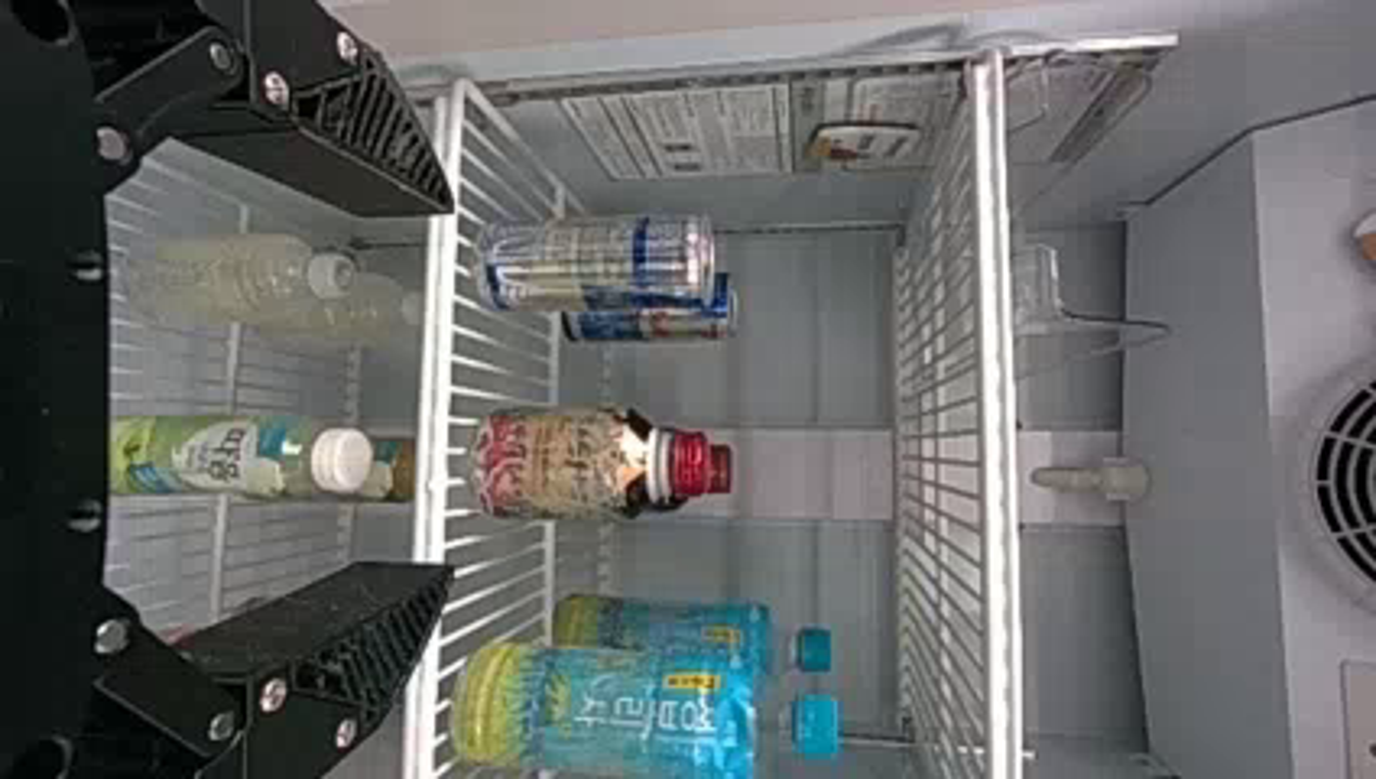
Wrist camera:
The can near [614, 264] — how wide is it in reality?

5.1 centimetres

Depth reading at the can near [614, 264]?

38.7 centimetres

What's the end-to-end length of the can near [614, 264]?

13.2 centimetres

